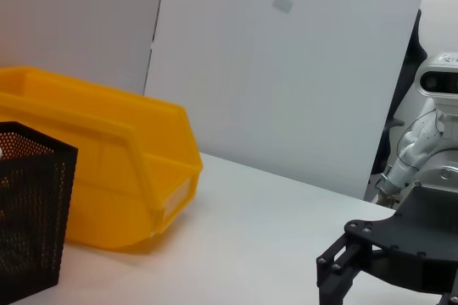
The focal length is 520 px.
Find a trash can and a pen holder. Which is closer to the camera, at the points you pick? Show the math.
Trash can: pixel (110, 178), depth ~ 44.0 cm
Pen holder: pixel (30, 220), depth ~ 35.4 cm
Compare the depths: 35.4 < 44.0
Closer to the camera: pen holder
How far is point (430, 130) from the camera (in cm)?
188.6
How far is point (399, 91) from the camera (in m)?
2.475
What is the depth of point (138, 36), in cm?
80.9
